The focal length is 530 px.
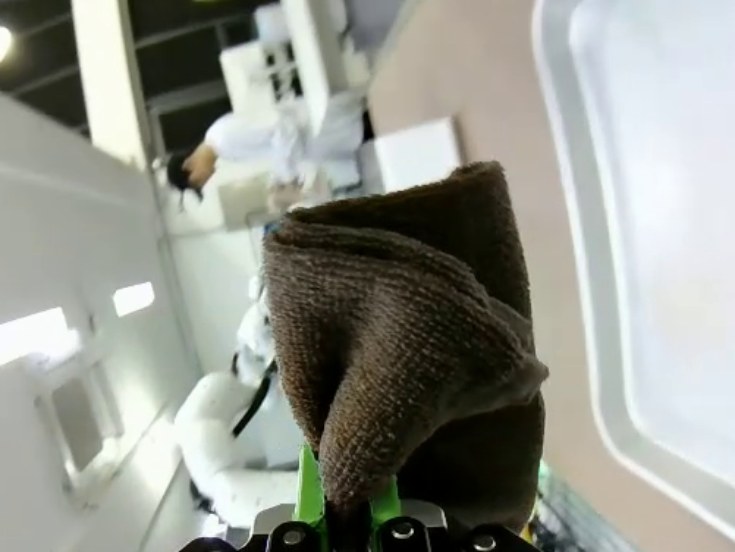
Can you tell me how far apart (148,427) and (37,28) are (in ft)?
15.126

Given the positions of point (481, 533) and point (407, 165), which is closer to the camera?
point (481, 533)

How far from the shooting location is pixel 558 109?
370mm

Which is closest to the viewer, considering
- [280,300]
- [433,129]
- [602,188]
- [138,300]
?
[280,300]

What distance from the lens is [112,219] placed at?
4331mm

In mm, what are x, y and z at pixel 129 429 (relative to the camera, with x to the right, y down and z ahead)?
(-1682, 1079, 3432)

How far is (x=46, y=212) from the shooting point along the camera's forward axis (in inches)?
120.21

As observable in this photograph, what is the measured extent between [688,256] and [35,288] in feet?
10.428

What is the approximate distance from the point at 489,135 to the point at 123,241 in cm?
455.0

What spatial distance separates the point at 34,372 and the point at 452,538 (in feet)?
9.707

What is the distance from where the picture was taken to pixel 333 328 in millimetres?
123

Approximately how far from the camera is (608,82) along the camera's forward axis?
0.334 m

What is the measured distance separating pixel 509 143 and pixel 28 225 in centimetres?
311.2

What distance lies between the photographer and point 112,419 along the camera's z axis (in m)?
3.192

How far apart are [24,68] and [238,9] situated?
99.98 inches

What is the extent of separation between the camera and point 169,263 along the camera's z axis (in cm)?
577.0

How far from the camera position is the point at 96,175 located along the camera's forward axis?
4.156m

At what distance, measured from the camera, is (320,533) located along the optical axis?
0.344 ft

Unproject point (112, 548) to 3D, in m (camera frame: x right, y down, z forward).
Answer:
(-1.465, 1.568, 2.566)

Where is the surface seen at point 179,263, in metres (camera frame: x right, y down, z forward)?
(-2.144, -0.161, 5.882)

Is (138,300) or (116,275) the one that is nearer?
(116,275)

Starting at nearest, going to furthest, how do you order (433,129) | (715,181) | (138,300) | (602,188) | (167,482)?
1. (715,181)
2. (602,188)
3. (433,129)
4. (167,482)
5. (138,300)

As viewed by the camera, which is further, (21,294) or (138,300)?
(138,300)
